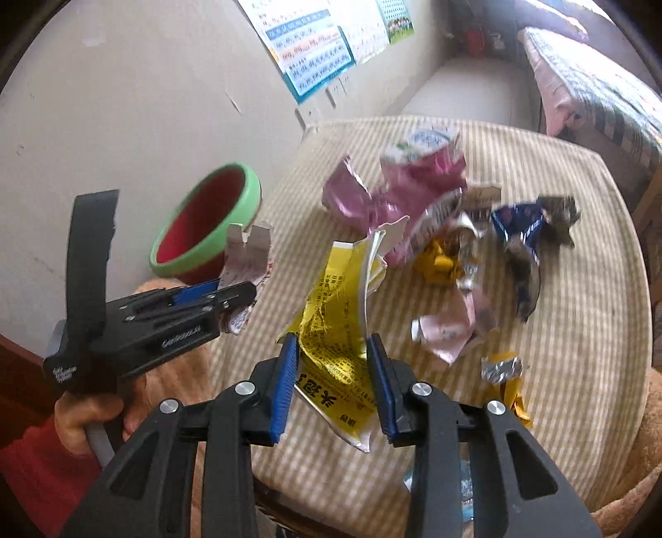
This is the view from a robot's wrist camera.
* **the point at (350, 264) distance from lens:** 13.2 cm
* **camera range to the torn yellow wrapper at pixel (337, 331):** 12.6 cm
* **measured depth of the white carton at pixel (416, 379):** Not found
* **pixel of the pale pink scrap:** (451, 327)
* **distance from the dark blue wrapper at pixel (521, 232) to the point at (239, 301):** 26.6 cm
